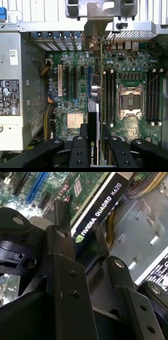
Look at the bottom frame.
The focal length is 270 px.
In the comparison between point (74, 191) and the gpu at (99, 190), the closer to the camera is the gpu at (99, 190).
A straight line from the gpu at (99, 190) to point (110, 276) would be 42 millimeters long.
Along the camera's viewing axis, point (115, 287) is 108 millimeters out.
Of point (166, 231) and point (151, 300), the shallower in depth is point (151, 300).
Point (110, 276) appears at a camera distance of 116 millimeters.
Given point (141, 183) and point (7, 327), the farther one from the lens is point (141, 183).
